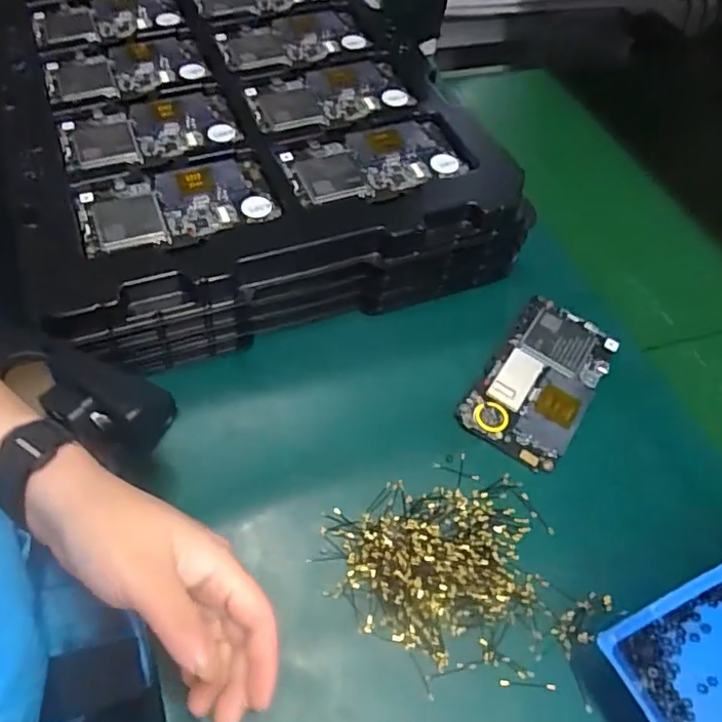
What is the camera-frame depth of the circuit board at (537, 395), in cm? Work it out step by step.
Edge pixels: (580, 317), (501, 451)
True size parallel to the image plane ≈ 10.3 cm
Apparent size = sqrt((580 - 501)^2 + (451 - 317)^2) = 156 px
Focal length ≈ 600 px
Depth = focal length * true size / apparent size = 600 * 10.3 / 156 = 39.6 cm
